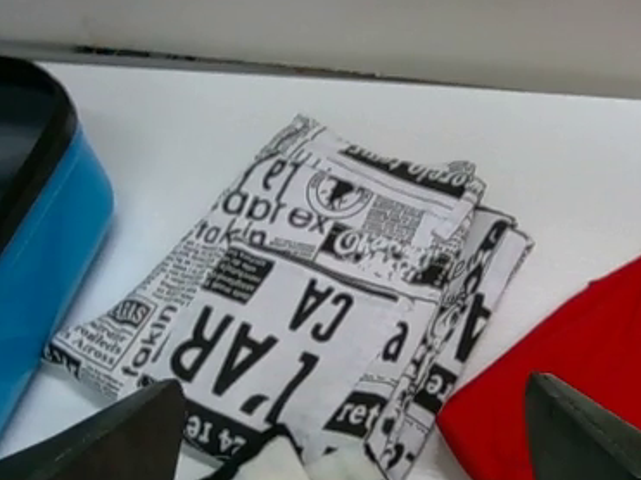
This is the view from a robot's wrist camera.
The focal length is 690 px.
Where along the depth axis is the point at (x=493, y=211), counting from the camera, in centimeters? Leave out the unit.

48.7

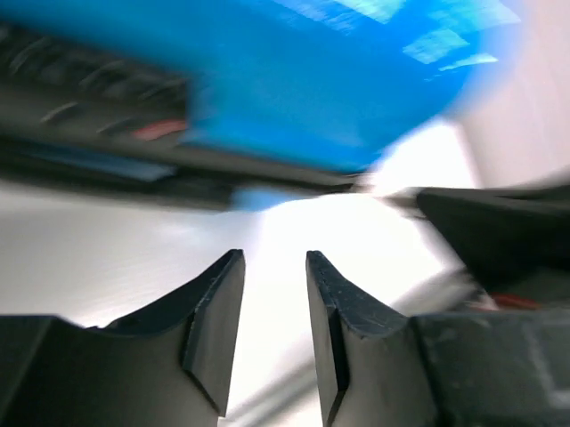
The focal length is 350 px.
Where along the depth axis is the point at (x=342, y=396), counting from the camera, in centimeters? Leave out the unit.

6.5

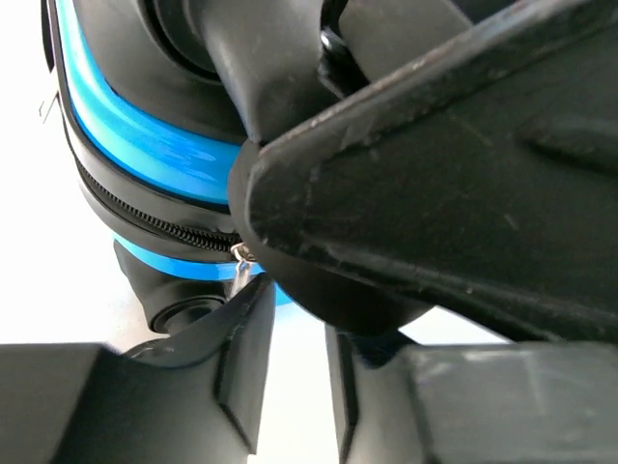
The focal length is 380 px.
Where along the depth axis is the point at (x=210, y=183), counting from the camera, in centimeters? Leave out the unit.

11.5

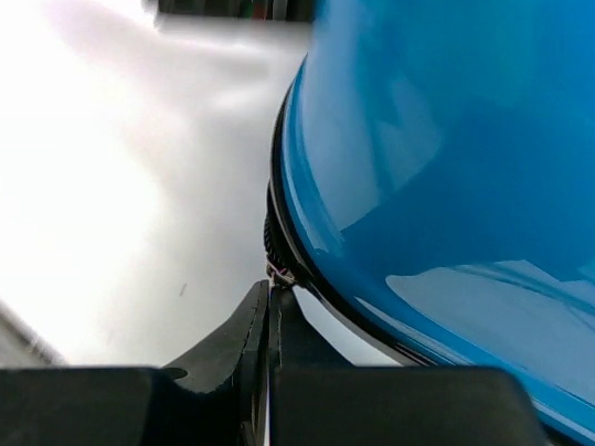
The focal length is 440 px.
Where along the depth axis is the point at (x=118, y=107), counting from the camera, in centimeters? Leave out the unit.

26.5

